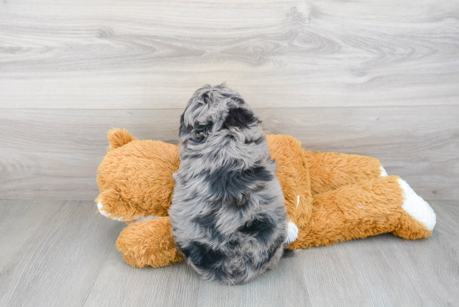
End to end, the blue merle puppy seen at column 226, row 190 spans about 0.30 m.
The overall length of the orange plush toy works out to 0.58 m.
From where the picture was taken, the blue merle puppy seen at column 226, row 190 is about 0.64 m away.
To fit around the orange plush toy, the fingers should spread 0.20 m.
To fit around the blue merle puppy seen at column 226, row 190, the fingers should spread 0.16 m.
